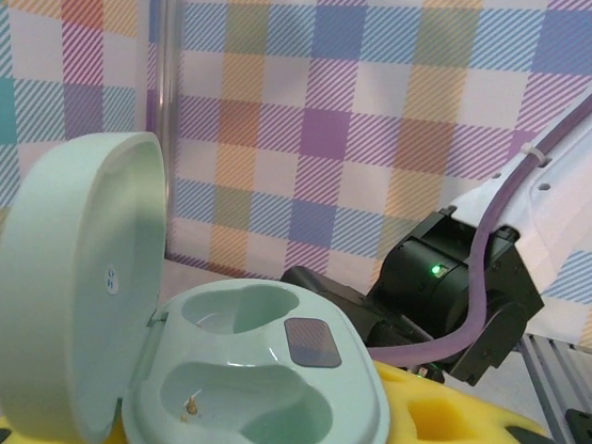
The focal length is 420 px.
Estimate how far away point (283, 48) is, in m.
0.778
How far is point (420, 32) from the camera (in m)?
0.688
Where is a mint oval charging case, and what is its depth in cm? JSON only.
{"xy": [242, 379], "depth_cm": 6.7}
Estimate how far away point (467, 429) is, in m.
0.065
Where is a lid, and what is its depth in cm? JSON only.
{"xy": [69, 333], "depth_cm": 4.7}
